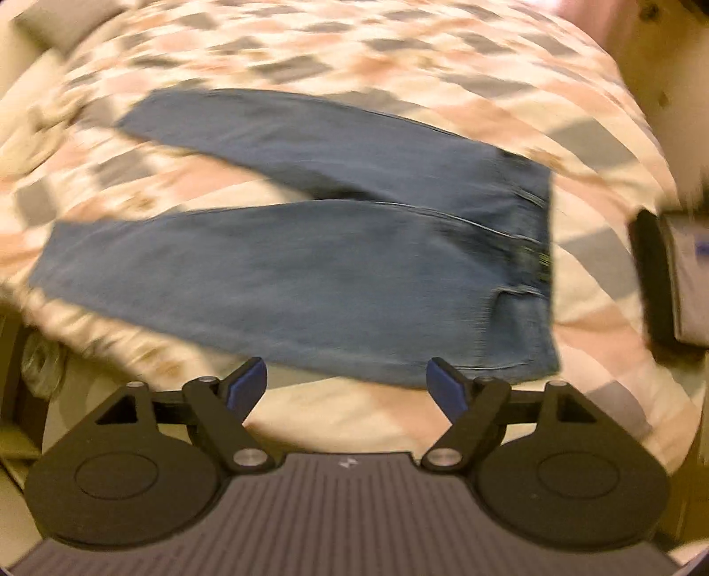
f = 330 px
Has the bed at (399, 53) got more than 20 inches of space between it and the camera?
Yes.
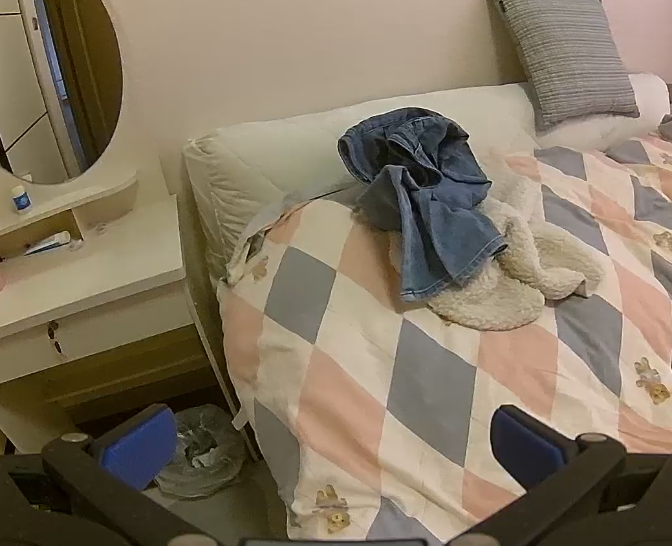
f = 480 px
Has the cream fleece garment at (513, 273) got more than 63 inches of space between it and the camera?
No.
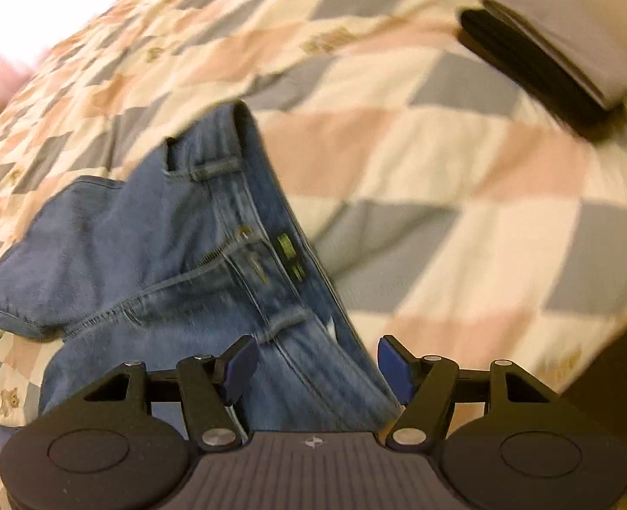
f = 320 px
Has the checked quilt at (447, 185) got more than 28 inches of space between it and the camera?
No.
